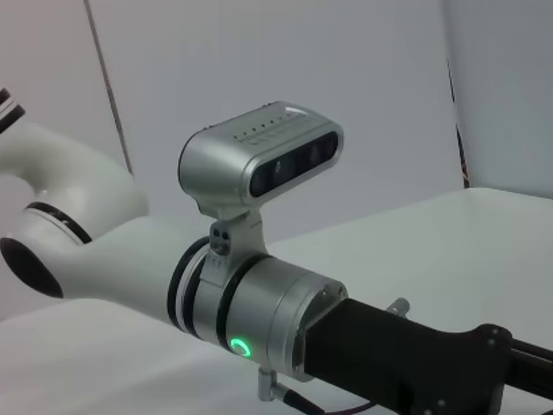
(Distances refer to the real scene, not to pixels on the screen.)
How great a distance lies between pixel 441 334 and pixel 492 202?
549 millimetres

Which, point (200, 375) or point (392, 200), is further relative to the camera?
point (392, 200)

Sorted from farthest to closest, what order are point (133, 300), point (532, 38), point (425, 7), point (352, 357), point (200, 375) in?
point (425, 7) > point (532, 38) > point (200, 375) > point (133, 300) > point (352, 357)

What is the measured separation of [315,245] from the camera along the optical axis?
894mm

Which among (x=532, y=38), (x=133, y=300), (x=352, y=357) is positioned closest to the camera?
(x=352, y=357)

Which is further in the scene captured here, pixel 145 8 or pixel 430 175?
pixel 430 175

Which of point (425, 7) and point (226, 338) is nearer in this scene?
point (226, 338)

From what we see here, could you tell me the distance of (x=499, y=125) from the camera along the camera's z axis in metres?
0.928

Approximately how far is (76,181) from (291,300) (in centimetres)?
15.7

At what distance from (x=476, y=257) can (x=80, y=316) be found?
0.381 meters

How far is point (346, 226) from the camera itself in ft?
3.109

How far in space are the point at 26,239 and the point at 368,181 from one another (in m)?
0.544

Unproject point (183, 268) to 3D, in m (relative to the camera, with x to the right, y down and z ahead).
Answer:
(-0.051, 0.034, 0.456)

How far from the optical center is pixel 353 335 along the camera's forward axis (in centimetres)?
40.4

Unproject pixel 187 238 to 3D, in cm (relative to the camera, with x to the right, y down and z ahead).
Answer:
(-5.1, 1.8, 47.4)

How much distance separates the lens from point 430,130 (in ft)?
3.221

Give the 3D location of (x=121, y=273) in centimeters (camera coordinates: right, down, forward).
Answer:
(-8.7, 3.8, 47.1)

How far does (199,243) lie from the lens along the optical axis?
0.468 m

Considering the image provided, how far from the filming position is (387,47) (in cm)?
94.6

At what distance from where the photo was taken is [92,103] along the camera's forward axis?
0.847 metres

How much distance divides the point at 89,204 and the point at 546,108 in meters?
0.543

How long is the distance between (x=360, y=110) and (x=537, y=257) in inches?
12.45

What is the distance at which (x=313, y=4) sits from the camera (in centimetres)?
90.9
